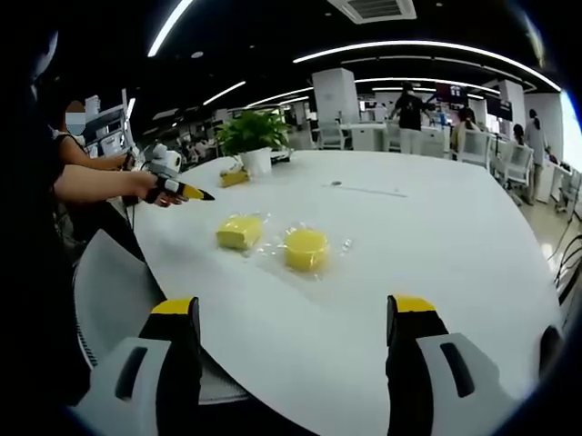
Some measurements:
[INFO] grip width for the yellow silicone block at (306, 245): 7.3 cm
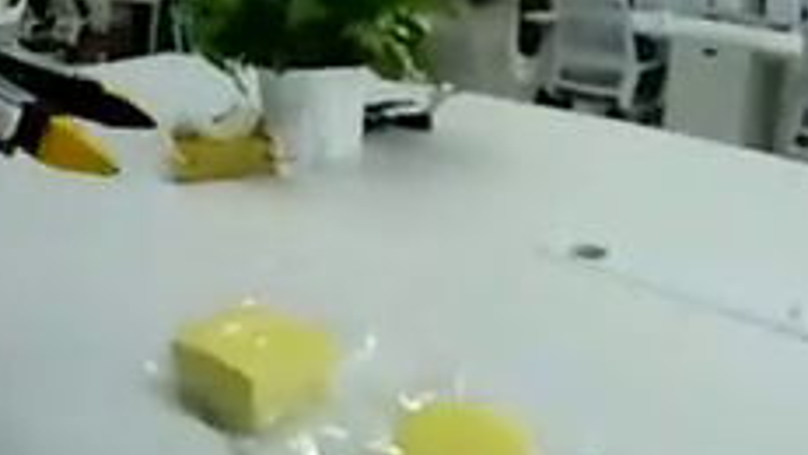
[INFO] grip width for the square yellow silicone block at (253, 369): 10.6 cm
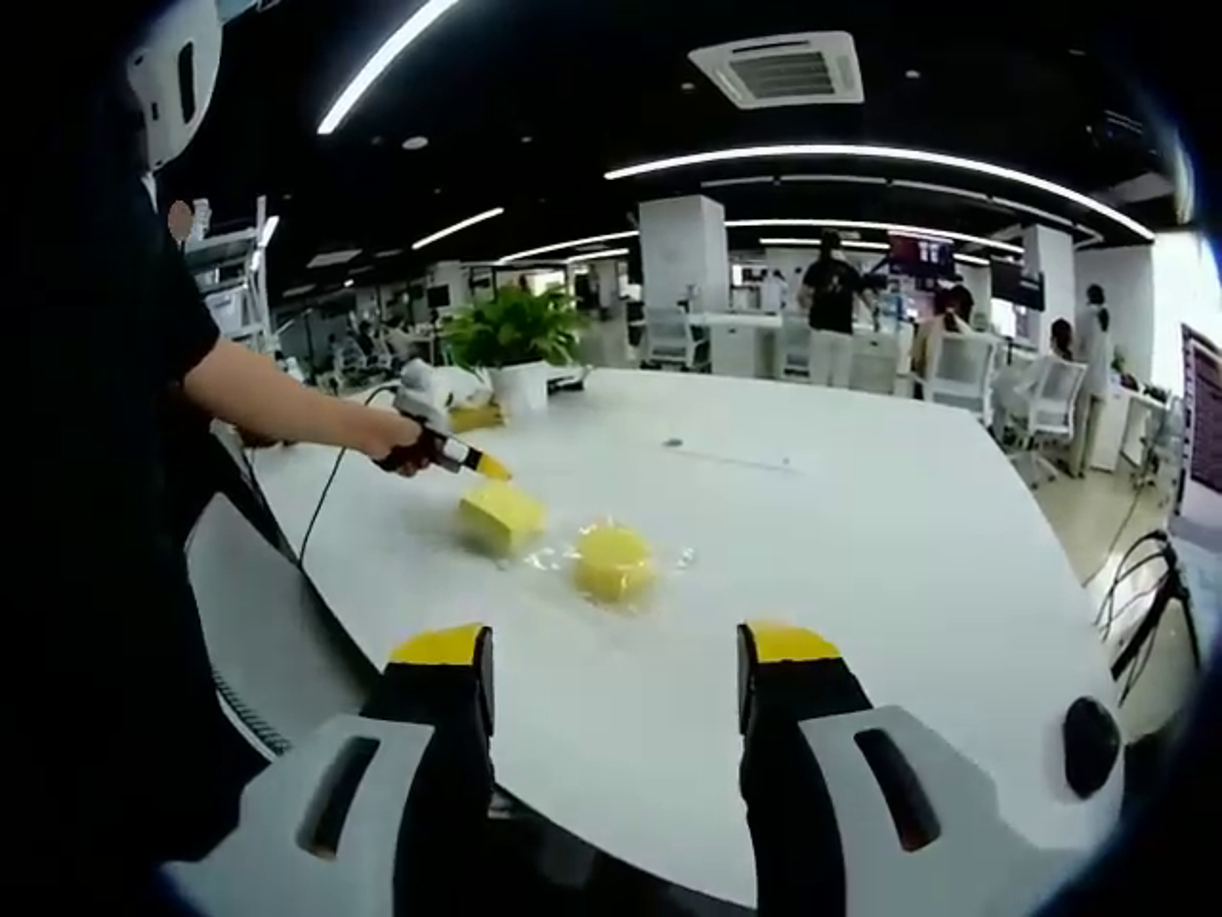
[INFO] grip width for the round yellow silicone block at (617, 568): 7.4 cm
